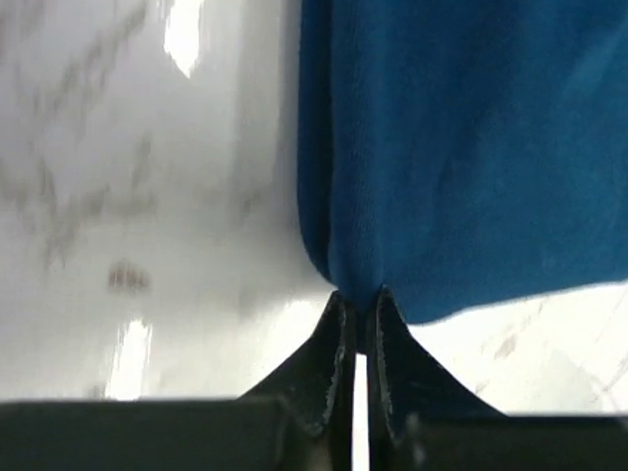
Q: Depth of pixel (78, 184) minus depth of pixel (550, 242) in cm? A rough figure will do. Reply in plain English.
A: Around -8 cm, I think.
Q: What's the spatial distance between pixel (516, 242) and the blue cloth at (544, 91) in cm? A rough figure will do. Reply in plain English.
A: Estimated: 5 cm.
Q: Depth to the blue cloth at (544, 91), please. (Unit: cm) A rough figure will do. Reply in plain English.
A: I'd say 15 cm.
